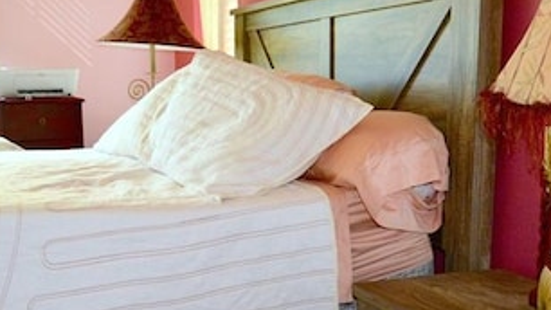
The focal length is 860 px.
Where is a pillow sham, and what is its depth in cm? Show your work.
Pixel: (245, 127)
Endpoints: (150, 136), (368, 112)
Span in pixels = sqrt((368 - 150)^2 + (136 - 112)^2) = 219 px
True span ≈ 49.6 cm
Distance from the camera = focal length * true span / span in pixels = 860 * 49.6 / 219 = 194.8 cm
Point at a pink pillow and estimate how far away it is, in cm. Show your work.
Pixel: (391, 168)
Endpoints: (337, 141), (443, 195)
Span in pixels = sqrt((443 - 337)^2 + (195 - 141)^2) = 119 px
True span ≈ 25.9 cm
Distance from the camera = focal length * true span / span in pixels = 860 * 25.9 / 119 = 187.2 cm
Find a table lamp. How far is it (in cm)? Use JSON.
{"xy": [152, 31], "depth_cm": 316.2}
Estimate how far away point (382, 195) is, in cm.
184.2
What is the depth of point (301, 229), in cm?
179.1
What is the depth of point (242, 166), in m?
1.86
